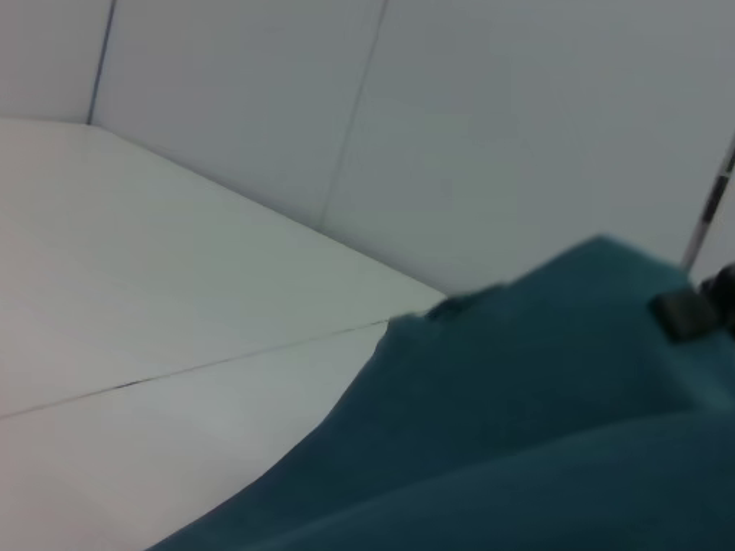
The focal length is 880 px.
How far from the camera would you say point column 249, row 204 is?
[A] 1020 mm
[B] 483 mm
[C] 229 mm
A
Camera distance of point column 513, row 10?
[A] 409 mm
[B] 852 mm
B
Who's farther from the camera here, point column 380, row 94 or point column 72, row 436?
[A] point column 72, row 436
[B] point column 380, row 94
B
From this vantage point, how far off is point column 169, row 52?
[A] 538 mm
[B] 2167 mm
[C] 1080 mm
C
